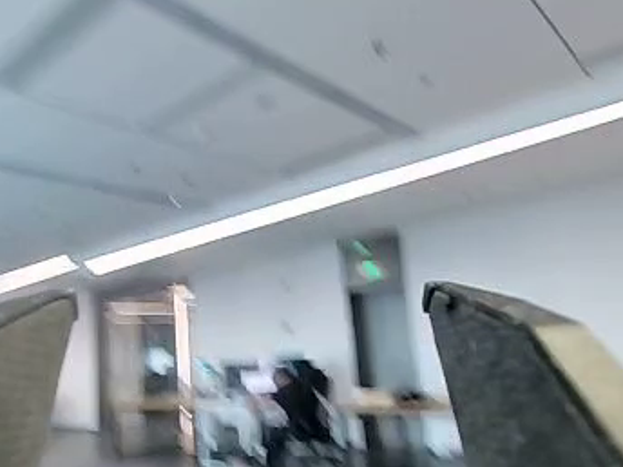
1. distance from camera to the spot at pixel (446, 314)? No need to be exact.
about 10 cm
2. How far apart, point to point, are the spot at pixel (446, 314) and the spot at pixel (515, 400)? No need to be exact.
about 2 cm
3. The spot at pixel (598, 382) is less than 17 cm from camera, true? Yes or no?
yes
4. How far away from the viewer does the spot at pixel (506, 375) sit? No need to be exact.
about 8 cm
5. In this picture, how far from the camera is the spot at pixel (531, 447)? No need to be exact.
about 7 cm
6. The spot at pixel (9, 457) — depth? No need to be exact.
about 7 cm
